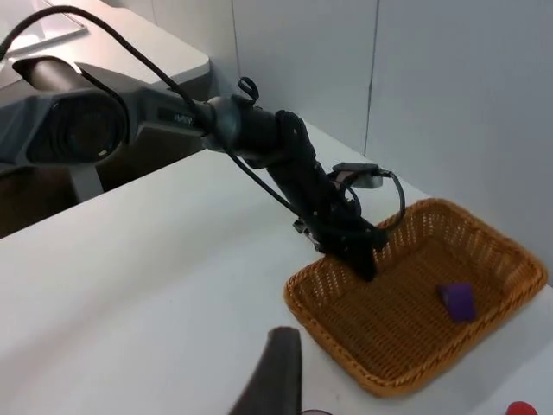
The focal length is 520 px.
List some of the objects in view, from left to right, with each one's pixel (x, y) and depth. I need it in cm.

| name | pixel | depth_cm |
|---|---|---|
| brown wicker basket | [392, 333] | 66.9 |
| purple block | [457, 297] | 67.8 |

